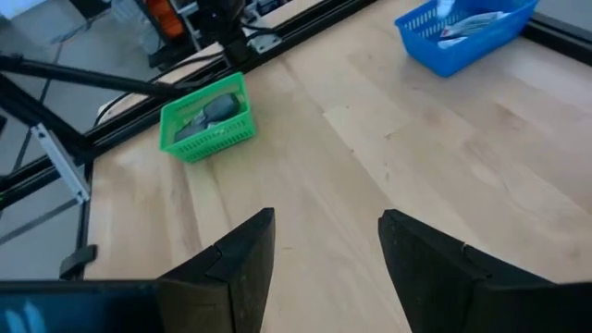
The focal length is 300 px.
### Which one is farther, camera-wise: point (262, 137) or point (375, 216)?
Point (262, 137).

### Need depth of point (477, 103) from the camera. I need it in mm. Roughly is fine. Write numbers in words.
Three hundred eighty-nine millimetres.

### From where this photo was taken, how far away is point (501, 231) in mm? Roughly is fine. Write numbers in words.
Two hundred ninety-four millimetres.

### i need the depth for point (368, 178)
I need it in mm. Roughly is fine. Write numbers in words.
Three hundred seventy-six millimetres.

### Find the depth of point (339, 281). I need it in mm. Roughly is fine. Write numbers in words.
Three hundred fifteen millimetres.

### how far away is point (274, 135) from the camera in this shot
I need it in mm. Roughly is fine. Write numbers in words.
Four hundred seventy-four millimetres.

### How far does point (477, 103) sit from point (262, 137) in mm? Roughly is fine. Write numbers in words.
Three hundred seven millimetres.

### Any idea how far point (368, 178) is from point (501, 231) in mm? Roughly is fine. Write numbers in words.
One hundred forty-eight millimetres.

